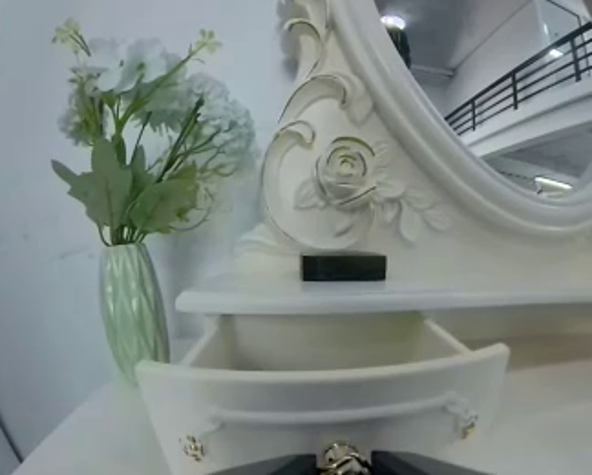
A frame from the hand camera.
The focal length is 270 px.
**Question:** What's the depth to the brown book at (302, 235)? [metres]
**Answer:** not in the image

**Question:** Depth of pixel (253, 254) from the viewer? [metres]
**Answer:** 0.291 m

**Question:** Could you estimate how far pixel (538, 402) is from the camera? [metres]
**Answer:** 0.141 m

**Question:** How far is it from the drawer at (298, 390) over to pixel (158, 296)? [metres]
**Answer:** 0.178 m

